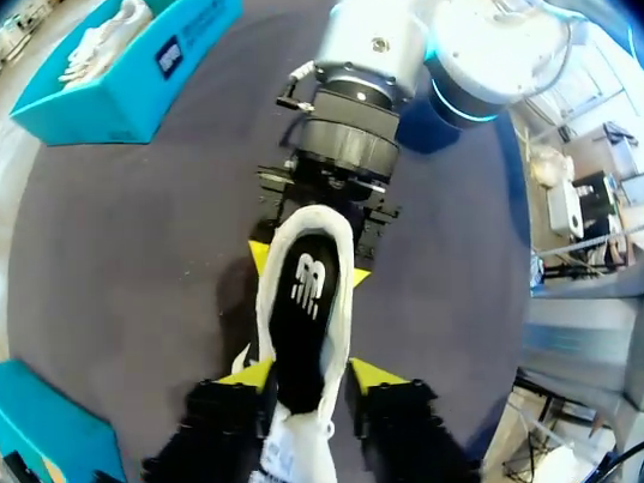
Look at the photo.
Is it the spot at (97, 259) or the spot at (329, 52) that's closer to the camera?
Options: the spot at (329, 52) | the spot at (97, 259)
the spot at (329, 52)
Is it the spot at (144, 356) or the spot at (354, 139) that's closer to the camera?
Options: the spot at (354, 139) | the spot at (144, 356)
the spot at (354, 139)
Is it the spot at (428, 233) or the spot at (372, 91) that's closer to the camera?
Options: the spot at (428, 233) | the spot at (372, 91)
the spot at (372, 91)
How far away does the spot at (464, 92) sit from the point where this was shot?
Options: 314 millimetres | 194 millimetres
194 millimetres
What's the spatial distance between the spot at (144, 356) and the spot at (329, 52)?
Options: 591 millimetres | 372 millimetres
372 millimetres
